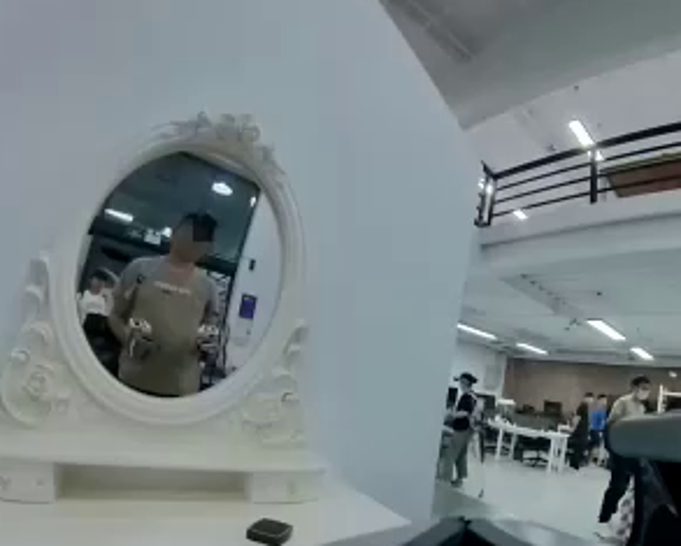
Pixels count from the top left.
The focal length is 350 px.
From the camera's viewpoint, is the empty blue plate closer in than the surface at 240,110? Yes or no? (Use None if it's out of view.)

None

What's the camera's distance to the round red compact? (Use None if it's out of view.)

None

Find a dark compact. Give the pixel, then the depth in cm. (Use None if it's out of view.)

270,535, 52.3 centimeters

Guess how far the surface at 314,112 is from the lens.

105.7 centimeters.

